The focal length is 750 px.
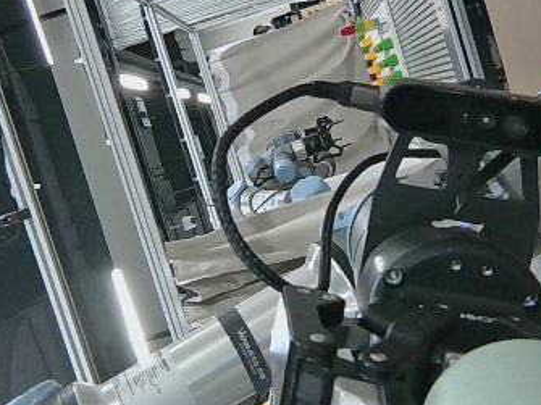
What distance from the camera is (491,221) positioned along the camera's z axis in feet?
1.04

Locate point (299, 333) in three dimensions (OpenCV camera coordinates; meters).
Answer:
(0.011, 0.047, 0.273)

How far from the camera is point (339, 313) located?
0.971ft

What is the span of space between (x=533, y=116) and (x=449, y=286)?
76mm

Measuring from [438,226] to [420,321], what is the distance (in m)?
0.07

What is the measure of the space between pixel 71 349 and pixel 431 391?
4.277 ft

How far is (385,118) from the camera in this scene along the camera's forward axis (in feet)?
0.98

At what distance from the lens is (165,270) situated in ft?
6.86

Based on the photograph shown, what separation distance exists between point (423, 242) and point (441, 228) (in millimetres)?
14

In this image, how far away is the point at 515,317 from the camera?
30.0 cm

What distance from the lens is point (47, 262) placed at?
1.40 m

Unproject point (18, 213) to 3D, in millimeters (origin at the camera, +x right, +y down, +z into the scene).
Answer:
(-459, 20, 1371)

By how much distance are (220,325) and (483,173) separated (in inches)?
17.70

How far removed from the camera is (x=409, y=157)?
0.33 meters

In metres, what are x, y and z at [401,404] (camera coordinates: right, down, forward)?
(0.042, 0.065, 0.243)

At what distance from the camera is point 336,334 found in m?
0.28

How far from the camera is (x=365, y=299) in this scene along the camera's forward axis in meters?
0.32
